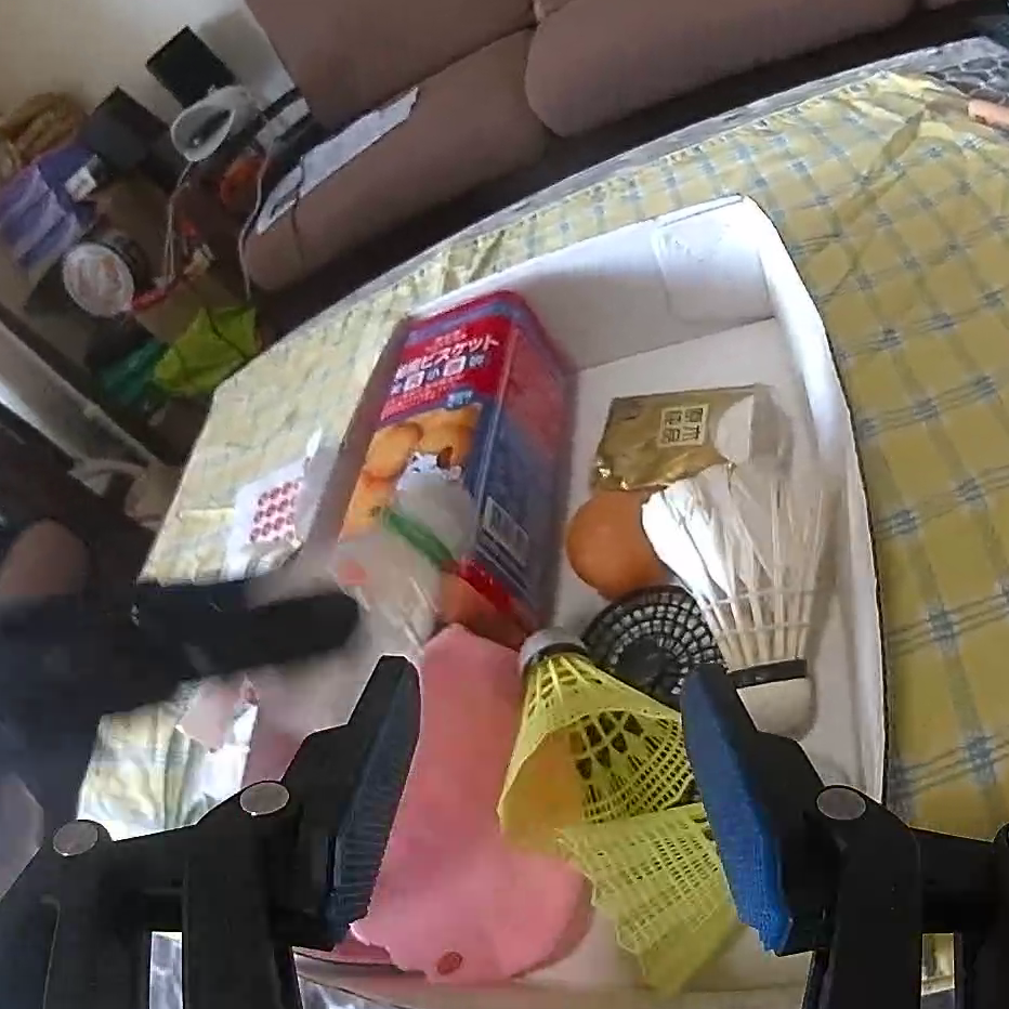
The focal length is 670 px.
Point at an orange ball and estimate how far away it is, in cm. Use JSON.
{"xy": [607, 549], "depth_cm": 24.5}
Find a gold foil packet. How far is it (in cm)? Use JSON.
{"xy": [668, 437], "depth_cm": 26.4}
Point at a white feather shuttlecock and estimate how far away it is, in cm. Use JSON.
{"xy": [739, 535], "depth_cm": 19.3}
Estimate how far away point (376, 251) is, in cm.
103.8
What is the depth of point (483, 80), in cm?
98.3
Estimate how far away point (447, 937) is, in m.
0.180
